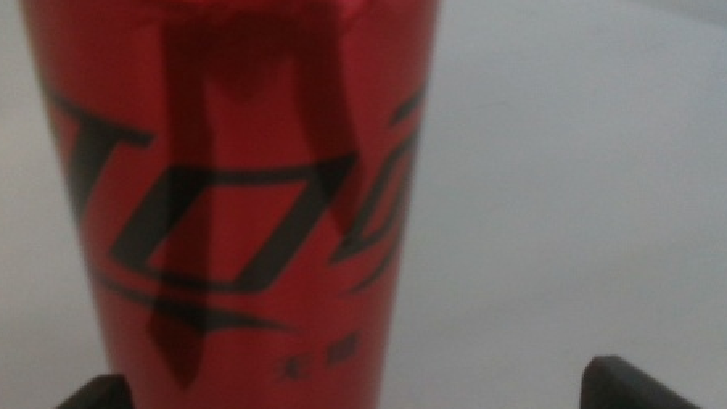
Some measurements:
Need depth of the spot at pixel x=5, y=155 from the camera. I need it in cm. About 29.7 cm
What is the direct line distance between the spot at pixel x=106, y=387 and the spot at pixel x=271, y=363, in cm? About 9.9 cm
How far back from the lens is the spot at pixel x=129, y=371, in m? About 0.203 m
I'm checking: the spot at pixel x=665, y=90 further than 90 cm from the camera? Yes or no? No
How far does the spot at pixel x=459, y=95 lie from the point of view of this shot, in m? About 0.362 m
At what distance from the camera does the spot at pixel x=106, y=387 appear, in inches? About 4.2 in
